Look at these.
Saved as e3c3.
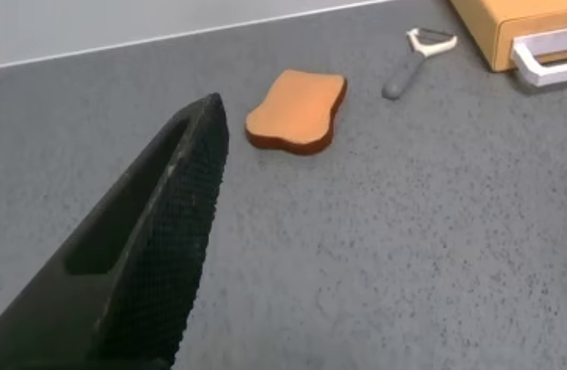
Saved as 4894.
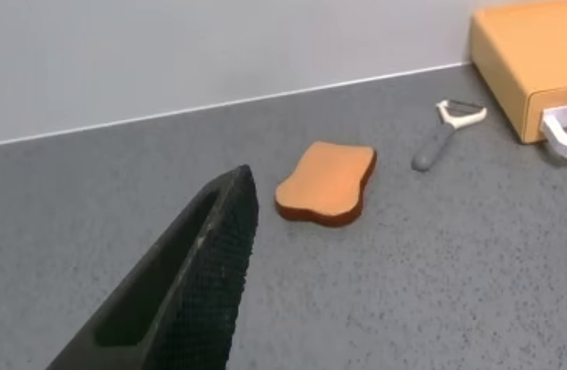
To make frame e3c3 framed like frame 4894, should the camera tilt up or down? Up
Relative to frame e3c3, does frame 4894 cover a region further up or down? Up
